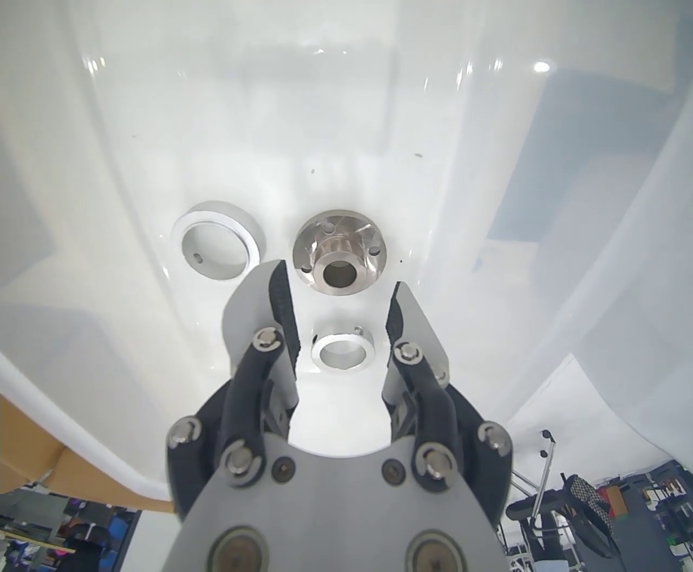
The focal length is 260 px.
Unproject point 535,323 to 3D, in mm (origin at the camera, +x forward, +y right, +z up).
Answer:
(204, 160, -27)

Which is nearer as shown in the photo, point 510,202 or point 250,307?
point 250,307

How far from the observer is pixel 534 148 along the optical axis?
12.4cm

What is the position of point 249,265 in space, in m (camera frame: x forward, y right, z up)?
(0.155, -0.053, 0.015)

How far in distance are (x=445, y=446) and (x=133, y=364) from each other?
282mm

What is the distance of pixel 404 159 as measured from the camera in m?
0.129

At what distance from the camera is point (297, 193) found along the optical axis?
0.458 feet

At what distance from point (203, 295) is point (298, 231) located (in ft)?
0.288

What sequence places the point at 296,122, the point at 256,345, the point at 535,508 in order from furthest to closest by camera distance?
the point at 535,508 > the point at 296,122 > the point at 256,345

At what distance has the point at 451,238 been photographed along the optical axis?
15.5 cm

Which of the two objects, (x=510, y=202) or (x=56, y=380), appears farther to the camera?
(x=56, y=380)

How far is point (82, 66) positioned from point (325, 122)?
0.375 ft

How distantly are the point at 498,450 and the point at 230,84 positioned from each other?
0.552 ft

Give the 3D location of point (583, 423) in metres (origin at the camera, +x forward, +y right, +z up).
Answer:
(1.765, 1.816, -0.988)

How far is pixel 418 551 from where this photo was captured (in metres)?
0.046

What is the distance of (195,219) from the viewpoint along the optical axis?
0.137m

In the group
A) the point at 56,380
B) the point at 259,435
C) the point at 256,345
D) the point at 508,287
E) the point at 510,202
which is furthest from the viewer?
the point at 56,380

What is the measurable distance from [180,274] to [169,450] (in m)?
0.133

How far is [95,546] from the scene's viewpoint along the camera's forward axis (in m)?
2.936

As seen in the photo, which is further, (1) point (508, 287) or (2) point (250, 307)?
(1) point (508, 287)

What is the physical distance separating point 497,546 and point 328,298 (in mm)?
149

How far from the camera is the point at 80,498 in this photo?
1.064 feet

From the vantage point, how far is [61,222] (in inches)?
5.86
